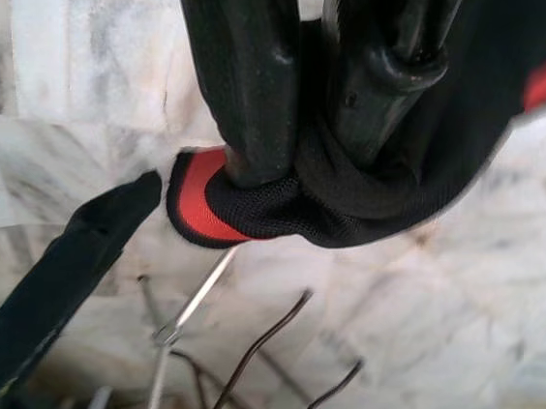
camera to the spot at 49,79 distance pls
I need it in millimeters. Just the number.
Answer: 868
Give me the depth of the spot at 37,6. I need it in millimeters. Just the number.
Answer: 787
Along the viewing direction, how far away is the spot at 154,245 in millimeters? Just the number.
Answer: 1118
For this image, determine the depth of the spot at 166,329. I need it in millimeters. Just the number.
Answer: 886
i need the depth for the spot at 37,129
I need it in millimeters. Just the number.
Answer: 944
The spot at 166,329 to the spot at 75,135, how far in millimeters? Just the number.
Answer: 516
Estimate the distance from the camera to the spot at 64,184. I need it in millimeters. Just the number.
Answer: 1034
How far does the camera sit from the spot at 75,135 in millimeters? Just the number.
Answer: 943
